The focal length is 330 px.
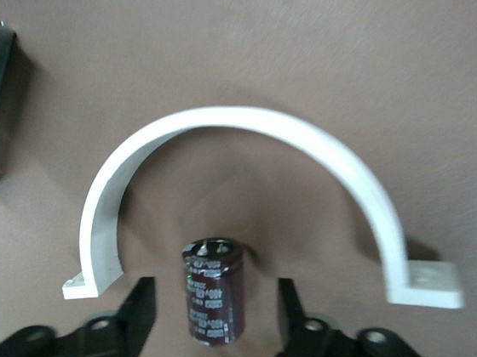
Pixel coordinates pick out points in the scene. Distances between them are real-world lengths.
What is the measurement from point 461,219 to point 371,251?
0.131 feet

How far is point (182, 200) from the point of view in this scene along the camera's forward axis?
0.178m

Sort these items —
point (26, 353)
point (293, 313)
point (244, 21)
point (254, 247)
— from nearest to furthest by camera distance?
point (26, 353), point (293, 313), point (244, 21), point (254, 247)

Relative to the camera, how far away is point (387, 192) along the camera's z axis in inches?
5.82

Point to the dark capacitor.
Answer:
[212,309]

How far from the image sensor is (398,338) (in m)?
0.106

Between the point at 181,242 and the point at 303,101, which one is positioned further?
the point at 181,242

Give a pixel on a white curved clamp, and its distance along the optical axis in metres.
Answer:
(242, 124), 0.136 metres

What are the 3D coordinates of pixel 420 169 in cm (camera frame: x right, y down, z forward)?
(7.8, -0.4, 14.2)

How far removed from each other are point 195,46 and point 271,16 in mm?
38

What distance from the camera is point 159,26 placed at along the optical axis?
6.23 inches

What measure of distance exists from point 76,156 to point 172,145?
2.48 inches

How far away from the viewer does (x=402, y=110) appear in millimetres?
138

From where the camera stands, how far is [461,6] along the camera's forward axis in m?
0.125

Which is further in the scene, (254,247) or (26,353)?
(254,247)

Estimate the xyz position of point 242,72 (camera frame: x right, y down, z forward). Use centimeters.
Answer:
(0.2, -4.9, 15.2)

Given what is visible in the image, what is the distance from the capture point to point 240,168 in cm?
16.4

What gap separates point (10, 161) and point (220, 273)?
0.515ft

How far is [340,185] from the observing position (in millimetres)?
153
